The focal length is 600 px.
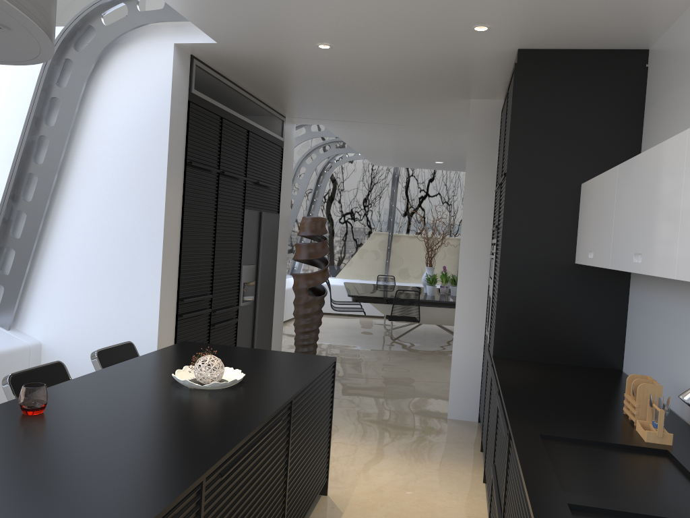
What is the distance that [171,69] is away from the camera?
14.2 feet

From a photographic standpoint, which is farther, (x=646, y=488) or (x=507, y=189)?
(x=507, y=189)

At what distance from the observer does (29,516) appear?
1.46 meters

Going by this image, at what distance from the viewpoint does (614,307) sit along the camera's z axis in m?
3.84

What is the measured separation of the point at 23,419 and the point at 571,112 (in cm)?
348

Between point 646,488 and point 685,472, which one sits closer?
point 646,488

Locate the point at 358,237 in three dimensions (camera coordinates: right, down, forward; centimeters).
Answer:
(28, -44, 1231)

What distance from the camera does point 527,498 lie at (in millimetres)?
1800

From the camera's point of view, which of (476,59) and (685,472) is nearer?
(685,472)

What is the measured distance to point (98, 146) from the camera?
4459 millimetres

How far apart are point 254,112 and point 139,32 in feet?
7.65

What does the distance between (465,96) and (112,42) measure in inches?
115

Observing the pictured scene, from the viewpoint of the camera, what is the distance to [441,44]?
3.96 meters

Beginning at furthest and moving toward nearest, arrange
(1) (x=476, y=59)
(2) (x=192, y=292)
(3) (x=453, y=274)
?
1. (3) (x=453, y=274)
2. (2) (x=192, y=292)
3. (1) (x=476, y=59)

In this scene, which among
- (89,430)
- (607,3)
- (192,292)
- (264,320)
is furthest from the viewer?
(264,320)

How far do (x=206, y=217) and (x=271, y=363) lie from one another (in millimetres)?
2044

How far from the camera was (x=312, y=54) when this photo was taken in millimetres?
4348

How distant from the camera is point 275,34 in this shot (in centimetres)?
396

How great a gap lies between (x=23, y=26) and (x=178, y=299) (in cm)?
366

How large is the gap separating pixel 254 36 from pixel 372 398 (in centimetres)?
359

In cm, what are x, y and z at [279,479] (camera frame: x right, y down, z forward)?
(-29, 96, 262)

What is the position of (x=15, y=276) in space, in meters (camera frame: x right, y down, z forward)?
(-2.50, 0.14, 4.53)

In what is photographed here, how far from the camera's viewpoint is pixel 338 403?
5742 millimetres
